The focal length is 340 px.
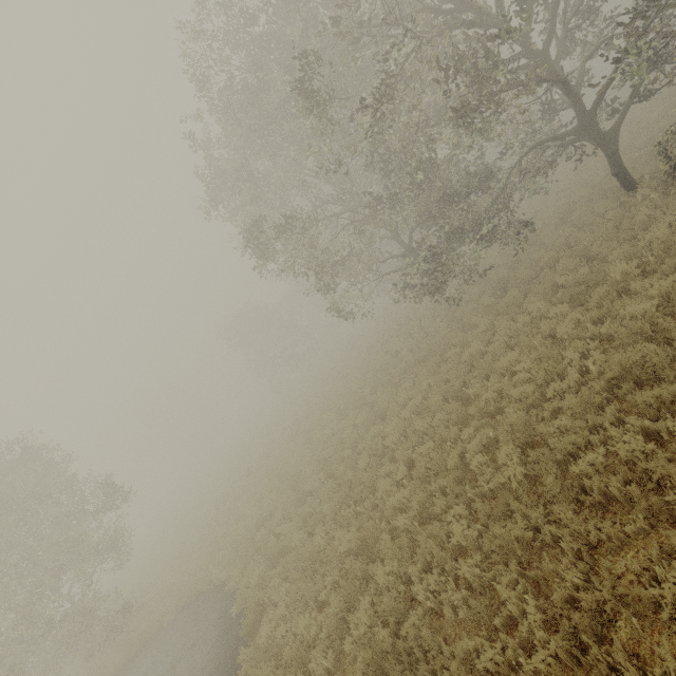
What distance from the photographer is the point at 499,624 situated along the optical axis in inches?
190

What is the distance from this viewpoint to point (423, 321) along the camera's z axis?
19.6 meters

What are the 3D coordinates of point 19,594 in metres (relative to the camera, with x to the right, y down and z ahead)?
(-13.15, 10.58, 13.96)

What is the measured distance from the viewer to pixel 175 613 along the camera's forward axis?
14773mm

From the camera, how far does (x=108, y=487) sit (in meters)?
17.0

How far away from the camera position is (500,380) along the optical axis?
905cm

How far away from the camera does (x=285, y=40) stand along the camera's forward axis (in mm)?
13188

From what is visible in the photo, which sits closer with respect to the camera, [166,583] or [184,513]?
[166,583]

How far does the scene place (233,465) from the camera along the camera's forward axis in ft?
100

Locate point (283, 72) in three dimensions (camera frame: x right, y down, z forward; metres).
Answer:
(-2.32, -11.33, 14.41)

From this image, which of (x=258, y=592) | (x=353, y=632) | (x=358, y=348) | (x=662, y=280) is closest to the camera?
(x=353, y=632)

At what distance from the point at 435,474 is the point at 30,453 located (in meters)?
21.4

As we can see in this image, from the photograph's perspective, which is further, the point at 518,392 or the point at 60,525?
the point at 60,525

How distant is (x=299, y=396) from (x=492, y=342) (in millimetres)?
24756

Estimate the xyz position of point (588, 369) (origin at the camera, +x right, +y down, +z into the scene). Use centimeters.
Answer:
(559, 69, 753)

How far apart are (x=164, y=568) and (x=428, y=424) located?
19.3 metres

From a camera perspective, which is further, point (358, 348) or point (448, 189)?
point (358, 348)

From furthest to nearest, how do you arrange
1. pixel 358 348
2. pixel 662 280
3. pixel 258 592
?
1. pixel 358 348
2. pixel 258 592
3. pixel 662 280

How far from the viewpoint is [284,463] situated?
1956 cm

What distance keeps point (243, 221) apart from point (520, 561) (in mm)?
18932

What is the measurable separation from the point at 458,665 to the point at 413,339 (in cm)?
1464

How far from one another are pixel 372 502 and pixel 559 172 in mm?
27401
